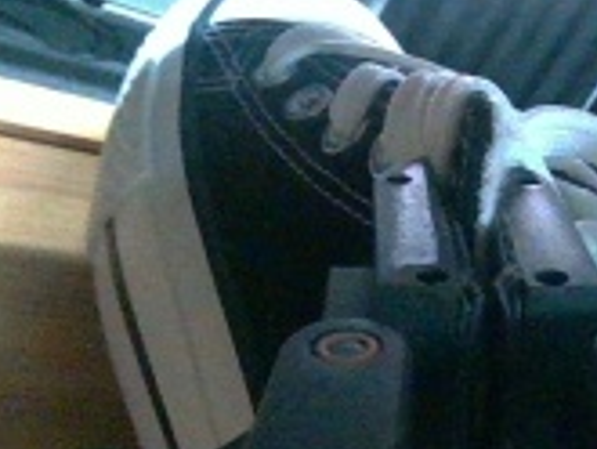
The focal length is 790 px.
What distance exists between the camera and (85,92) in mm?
1699

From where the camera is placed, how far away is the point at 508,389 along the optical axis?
0.08m

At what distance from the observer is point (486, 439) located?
84 millimetres

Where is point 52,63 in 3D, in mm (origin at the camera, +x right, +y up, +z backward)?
(-517, 344, -1715)

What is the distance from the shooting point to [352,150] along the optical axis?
0.14 meters

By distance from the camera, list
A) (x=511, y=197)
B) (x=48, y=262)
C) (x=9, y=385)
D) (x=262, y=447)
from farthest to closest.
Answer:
(x=48, y=262), (x=9, y=385), (x=511, y=197), (x=262, y=447)

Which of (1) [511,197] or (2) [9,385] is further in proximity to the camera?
(2) [9,385]

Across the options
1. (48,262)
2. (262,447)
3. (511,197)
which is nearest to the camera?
(262,447)

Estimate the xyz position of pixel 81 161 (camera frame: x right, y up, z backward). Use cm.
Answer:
(-5.5, 1.7, -20.8)

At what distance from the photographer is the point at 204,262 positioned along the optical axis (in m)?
0.12

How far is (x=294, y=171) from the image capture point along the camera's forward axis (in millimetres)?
134

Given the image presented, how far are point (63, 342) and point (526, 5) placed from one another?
1991 millimetres

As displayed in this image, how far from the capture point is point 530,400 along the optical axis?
80mm

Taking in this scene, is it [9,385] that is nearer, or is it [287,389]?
[287,389]

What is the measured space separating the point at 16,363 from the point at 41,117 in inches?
3.14

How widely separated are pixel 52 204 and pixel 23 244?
1.6 centimetres

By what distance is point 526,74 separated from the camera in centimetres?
194.7

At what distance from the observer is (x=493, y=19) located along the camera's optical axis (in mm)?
2032

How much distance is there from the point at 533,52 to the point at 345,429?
2010 millimetres

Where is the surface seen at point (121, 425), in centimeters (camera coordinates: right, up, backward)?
(-3.3, -3.8, -15.4)

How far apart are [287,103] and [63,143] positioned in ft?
0.28
